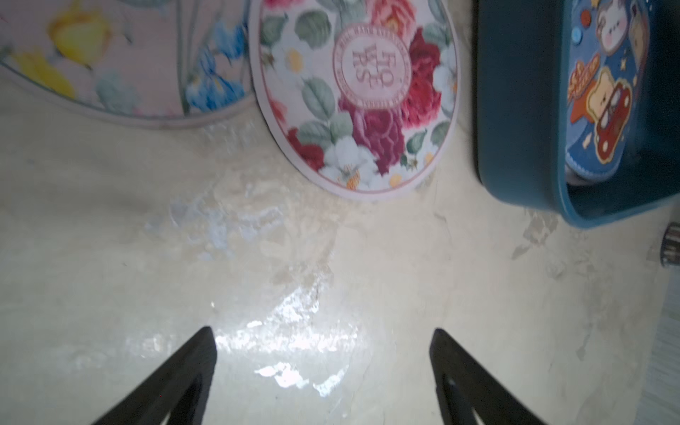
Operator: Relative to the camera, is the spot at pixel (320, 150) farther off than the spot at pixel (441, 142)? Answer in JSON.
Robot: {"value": false}
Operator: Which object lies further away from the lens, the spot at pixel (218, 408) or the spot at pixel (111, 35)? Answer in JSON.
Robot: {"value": "spot at pixel (218, 408)"}
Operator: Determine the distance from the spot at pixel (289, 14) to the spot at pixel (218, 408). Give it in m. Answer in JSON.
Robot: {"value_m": 0.240}
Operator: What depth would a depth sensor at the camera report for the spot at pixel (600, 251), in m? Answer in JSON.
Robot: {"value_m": 0.336}
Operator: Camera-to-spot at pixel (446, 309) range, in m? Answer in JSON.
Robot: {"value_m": 0.228}
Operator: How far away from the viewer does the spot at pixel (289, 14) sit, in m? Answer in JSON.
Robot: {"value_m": 0.145}
